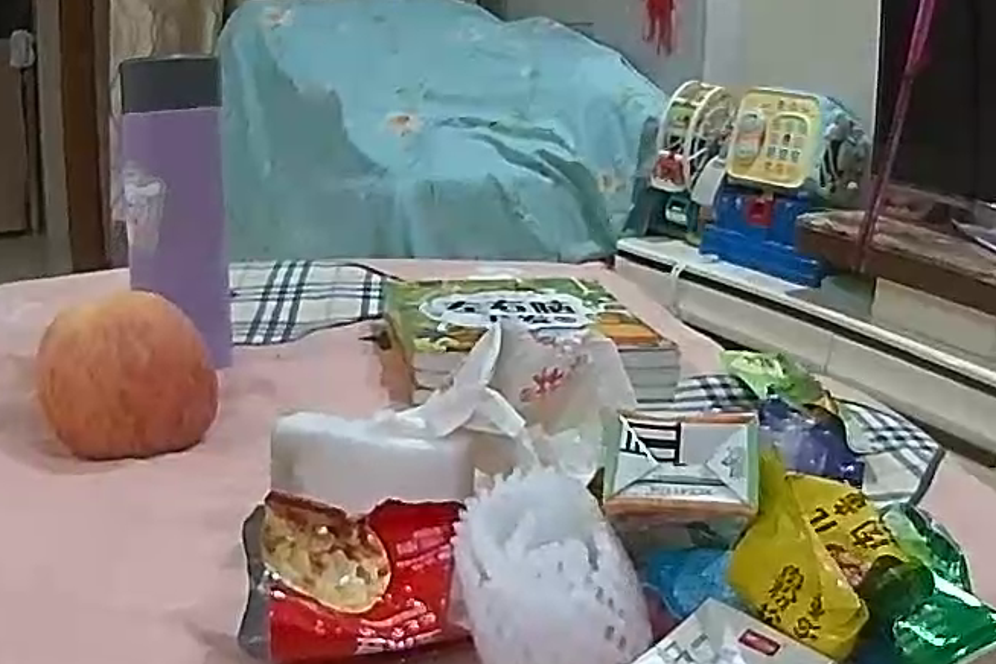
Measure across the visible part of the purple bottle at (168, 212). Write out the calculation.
True span: about 6.3 cm
Endpoints: (119, 215), (224, 210)
Span in the image = sqrt((224 - 119)^2 + (215 - 210)^2) = 105 px
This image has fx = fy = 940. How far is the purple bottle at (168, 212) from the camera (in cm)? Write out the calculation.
Depth = focal length * true span / span in the image = 940 * 6.3 / 105 = 56.4 cm
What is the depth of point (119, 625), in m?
0.321
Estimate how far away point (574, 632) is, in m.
0.265
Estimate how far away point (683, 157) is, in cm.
178.5
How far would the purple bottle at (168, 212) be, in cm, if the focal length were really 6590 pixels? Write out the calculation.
Depth = focal length * true span / span in the image = 6590 * 6.3 / 105 = 395.4 cm
